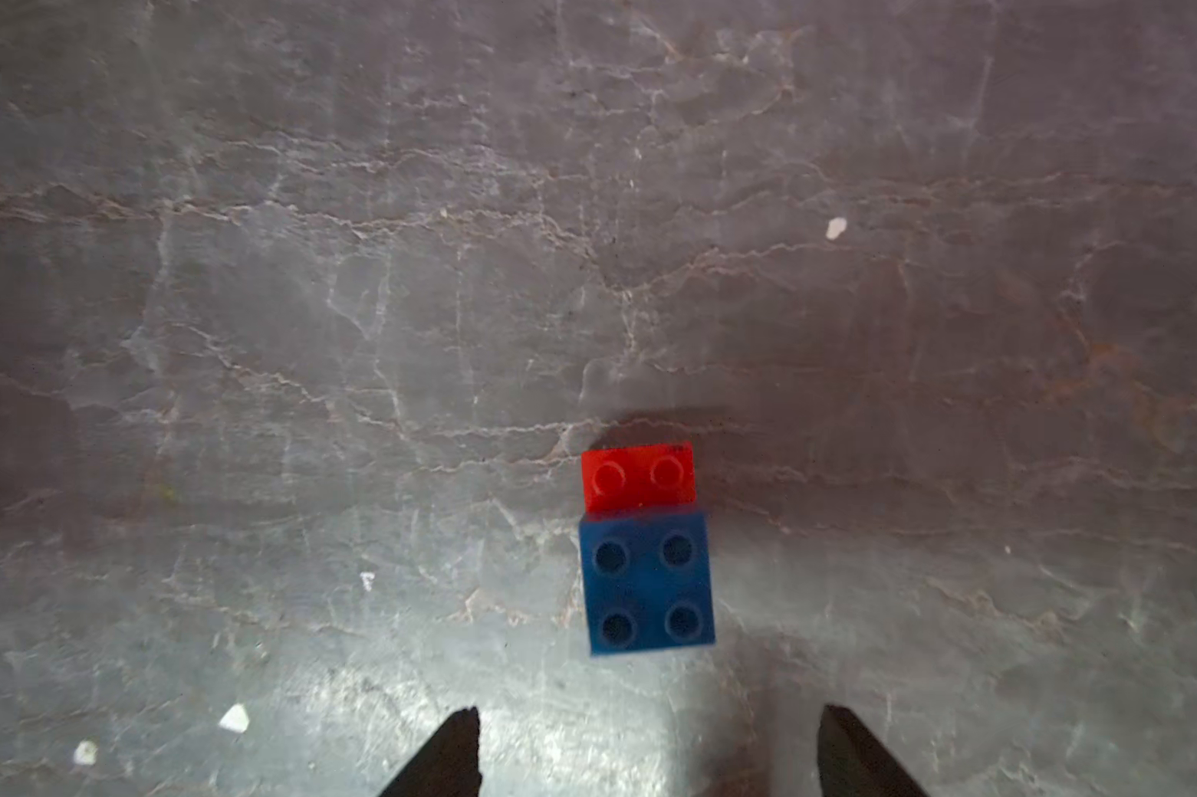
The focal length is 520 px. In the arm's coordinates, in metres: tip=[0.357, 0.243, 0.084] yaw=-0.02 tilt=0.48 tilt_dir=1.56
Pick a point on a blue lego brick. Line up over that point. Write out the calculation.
Blue lego brick: pixel (644, 550)
Spot straight below the gripper: (646, 623)
Error right in the picture ≈ -0.001 m
Error up in the picture ≈ 0.028 m
Picture right, in the arm's axes = (cos(yaw), sin(yaw)) = (cos(-0.02), sin(-0.02)) = (1.000, -0.020)
Picture up, in the arm's axes = (-sin(yaw), cos(yaw)) = (0.020, 1.000)
Move = error right × picture right + error up × picture up = -0.001 × (1.000, -0.020) + 0.028 × (0.020, 1.000) = (0.000, 0.028) m
Target = tip + move = (0.357, 0.243) + (0.000, 0.028) = (0.357, 0.271) m
Distance to move = √(0.000² + 0.028²) = 0.028 m
Already lined up (within 0.02 m)? 0.028 ≥ 0.02, so no
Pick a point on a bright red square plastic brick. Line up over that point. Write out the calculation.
Bright red square plastic brick: pixel (633, 477)
Spot straight below the gripper: (646, 623)
Error right in the picture ≈ -0.004 m
Error up in the picture ≈ 0.044 m
Picture right, in the arm's axes = (cos(yaw), sin(yaw)) = (cos(-0.02), sin(-0.02)) = (1.000, -0.020)
Picture up, in the arm's axes = (-sin(yaw), cos(yaw)) = (0.020, 1.000)
Move = error right × picture right + error up × picture up = -0.004 × (1.000, -0.020) + 0.044 × (0.020, 1.000) = (-0.003, 0.044) m
Target = tip + move = (0.357, 0.243) + (-0.003, 0.044) = (0.354, 0.287) m
Distance to move = √((-0.003)² + 0.044²) = 0.044 m
Already lined up (within 0.02 m)? 0.044 ≥ 0.02, so no
